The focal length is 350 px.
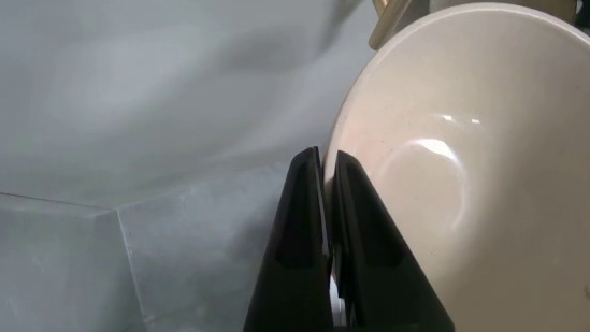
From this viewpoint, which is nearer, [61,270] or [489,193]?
[489,193]

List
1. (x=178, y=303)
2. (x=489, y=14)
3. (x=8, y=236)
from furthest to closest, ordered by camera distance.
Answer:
1. (x=178, y=303)
2. (x=8, y=236)
3. (x=489, y=14)

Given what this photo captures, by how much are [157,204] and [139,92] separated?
0.541 metres

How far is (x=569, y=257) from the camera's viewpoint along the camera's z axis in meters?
0.132

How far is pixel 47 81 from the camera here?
210mm

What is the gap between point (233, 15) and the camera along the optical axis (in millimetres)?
201

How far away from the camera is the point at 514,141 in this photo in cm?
14.9

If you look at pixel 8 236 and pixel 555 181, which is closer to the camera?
pixel 555 181

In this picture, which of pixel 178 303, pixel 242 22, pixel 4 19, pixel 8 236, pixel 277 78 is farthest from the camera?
pixel 178 303

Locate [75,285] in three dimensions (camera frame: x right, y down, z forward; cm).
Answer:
(-33.6, 18.3, 53.0)

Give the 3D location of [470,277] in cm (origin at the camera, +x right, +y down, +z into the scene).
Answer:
(7.5, 4.8, 14.6)

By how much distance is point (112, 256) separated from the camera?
669 millimetres

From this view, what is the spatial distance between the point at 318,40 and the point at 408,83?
142 millimetres

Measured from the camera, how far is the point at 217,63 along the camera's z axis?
250 mm

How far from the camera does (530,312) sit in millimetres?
129

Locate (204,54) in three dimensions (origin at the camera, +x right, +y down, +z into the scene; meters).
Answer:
(-0.059, -0.073, 0.232)

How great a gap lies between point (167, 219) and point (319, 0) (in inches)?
25.40

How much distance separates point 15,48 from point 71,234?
1.543 ft

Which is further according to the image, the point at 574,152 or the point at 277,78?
the point at 277,78

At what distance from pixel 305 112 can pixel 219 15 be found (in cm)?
24.8

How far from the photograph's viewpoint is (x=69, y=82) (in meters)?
0.218

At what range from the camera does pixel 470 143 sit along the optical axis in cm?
15.5

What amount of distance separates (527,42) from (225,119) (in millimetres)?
291
